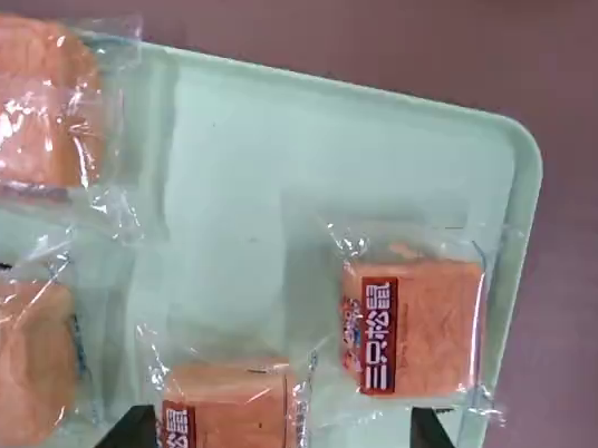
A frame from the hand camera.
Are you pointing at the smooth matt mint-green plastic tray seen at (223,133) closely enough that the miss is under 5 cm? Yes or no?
no

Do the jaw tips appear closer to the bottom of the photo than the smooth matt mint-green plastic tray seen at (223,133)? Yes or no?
yes

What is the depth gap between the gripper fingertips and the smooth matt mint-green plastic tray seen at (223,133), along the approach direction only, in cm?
10.8 cm

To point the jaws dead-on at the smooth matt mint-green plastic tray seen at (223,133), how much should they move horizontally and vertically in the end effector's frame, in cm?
left 4.3 cm, up 11.9 cm

